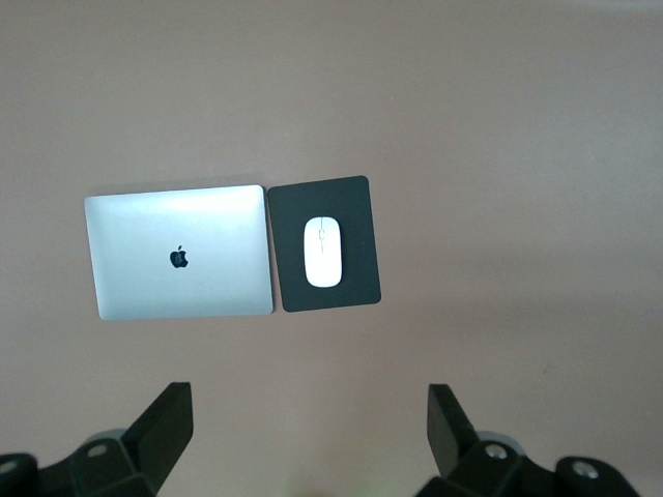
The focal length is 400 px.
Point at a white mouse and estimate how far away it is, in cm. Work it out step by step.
Position in the image: (323, 264)
Edge pixels: (322, 216), (322, 287)
Apparent size = 287 − 216 = 71 px
True size ≈ 11.1 cm
Distance = focal length × true size ÷ apparent size = 400 × 11.1 ÷ 71 = 62.5 cm
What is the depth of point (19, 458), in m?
0.101
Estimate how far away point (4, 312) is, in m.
0.699
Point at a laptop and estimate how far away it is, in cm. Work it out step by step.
Position in the image: (176, 254)
Edge pixels: (91, 261), (267, 249)
Apparent size = √((267 − 91)² + (261 − 249)²) = 176 px
True size ≈ 30.3 cm
Distance = focal length × true size ÷ apparent size = 400 × 30.3 ÷ 176 = 68.9 cm
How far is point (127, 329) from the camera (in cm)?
69.0
